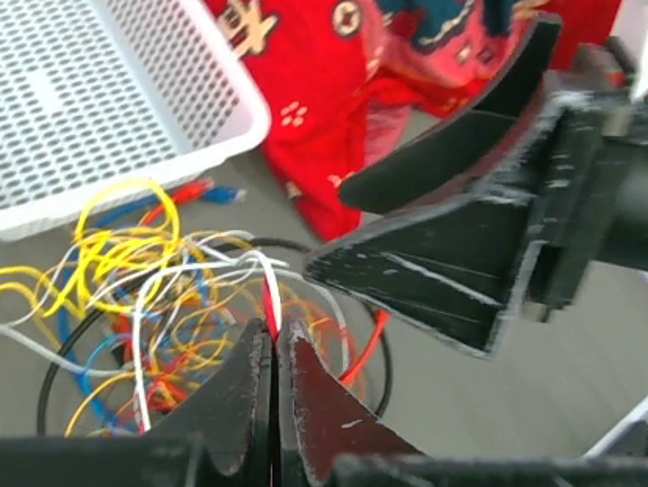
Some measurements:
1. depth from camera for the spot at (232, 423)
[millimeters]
83 mm
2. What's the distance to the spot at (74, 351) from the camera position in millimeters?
462 mm
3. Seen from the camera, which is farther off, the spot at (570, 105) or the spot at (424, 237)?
the spot at (424, 237)
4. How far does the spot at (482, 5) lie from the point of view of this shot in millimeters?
698 mm
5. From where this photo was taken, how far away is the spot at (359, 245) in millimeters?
230 mm
